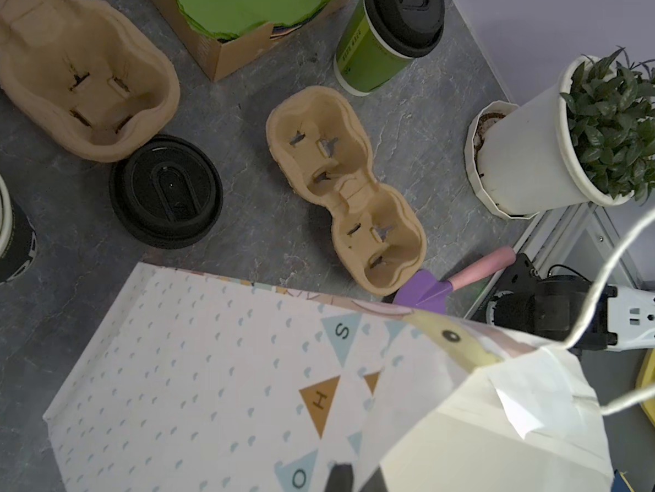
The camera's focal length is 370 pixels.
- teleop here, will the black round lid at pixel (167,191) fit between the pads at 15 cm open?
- yes
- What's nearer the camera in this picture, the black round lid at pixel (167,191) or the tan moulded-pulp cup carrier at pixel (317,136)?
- the black round lid
